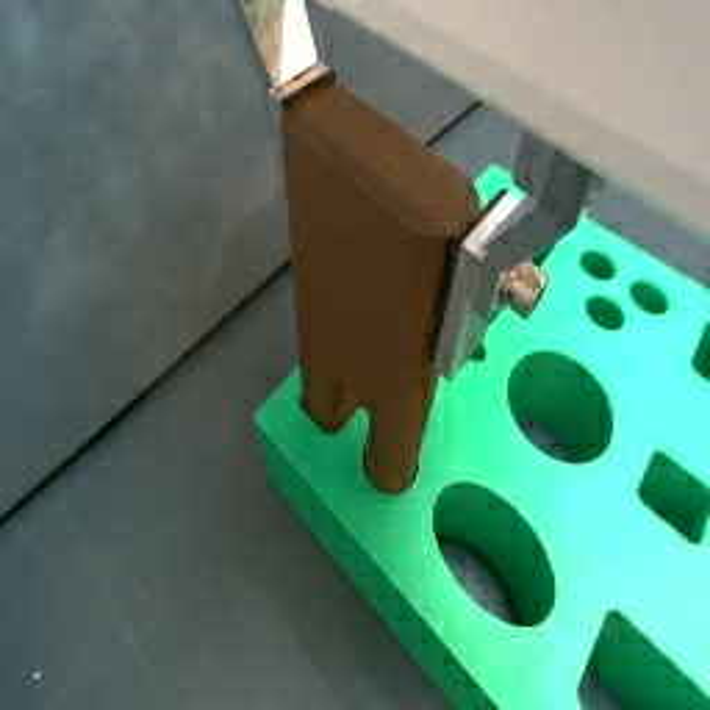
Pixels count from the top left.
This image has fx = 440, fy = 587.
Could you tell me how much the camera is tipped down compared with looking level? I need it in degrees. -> 50 degrees
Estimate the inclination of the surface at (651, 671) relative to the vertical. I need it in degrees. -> 2 degrees
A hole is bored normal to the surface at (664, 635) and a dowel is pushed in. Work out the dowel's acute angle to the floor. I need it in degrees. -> 89 degrees
